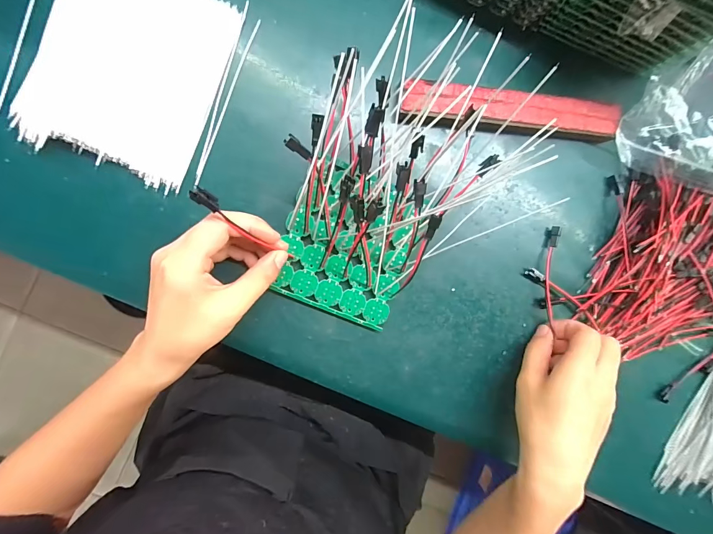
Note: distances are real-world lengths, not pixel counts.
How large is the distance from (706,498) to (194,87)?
608 millimetres

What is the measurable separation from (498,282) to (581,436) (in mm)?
132

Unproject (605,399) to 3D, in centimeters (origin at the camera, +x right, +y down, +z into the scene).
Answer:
(19.3, 10.2, 27.4)

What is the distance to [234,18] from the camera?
28.1 cm

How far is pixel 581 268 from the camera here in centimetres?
33.2

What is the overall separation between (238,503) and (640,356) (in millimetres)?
374

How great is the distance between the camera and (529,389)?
0.929 feet

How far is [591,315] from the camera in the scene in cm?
32.8

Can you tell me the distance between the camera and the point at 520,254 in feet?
1.071

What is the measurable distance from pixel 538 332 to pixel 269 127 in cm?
29.6

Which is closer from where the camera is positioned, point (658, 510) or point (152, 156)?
point (152, 156)

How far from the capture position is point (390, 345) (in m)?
0.314

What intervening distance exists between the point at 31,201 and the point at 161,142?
0.105m

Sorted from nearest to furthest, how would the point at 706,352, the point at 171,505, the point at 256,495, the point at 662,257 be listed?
the point at 171,505, the point at 256,495, the point at 662,257, the point at 706,352

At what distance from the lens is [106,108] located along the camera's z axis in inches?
10.66

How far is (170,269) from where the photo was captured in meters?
0.222

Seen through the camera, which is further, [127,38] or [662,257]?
[662,257]

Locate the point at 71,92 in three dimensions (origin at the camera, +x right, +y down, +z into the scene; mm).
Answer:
(-214, -131, 265)

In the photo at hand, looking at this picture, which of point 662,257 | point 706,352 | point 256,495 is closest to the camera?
point 256,495

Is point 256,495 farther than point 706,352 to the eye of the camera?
No

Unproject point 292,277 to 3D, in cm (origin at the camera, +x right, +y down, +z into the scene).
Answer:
(-5.3, 0.9, 29.2)

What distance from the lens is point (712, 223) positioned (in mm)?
320

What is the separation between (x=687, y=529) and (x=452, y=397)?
0.941 ft
